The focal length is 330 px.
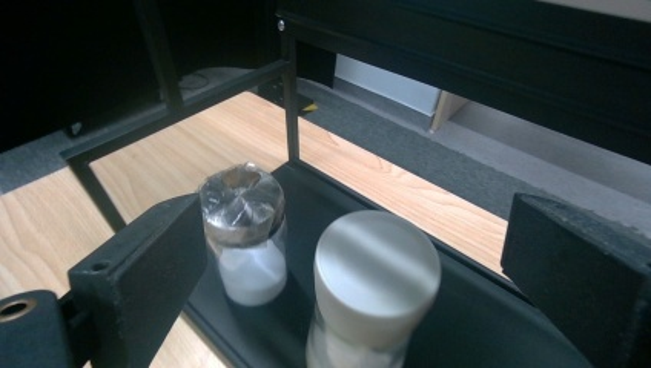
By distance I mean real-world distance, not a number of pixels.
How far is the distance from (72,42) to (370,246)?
61.82 inches

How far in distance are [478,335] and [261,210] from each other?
0.20 meters

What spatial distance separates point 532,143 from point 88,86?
6.610 feet

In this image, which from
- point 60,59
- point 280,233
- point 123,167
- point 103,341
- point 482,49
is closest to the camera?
point 103,341

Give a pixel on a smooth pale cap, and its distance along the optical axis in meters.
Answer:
(376, 276), 0.136 meters

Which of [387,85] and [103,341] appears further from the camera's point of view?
[387,85]

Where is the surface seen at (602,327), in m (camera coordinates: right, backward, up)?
(0.056, -0.067, -0.029)

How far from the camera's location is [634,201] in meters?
1.35

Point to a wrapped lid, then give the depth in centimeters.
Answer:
(241,223), 20.9 centimeters

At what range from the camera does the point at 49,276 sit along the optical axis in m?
0.30

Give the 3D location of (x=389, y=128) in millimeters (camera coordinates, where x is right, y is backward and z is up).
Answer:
(322, -1680, 283)

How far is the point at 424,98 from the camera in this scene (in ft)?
5.06

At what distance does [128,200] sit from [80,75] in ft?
4.24

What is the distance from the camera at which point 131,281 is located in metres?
0.06

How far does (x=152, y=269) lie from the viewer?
0.07 meters

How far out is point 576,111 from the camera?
17.9 cm

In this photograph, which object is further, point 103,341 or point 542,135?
point 542,135

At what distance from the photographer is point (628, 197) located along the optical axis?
1369 mm

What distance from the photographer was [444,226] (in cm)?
35.5
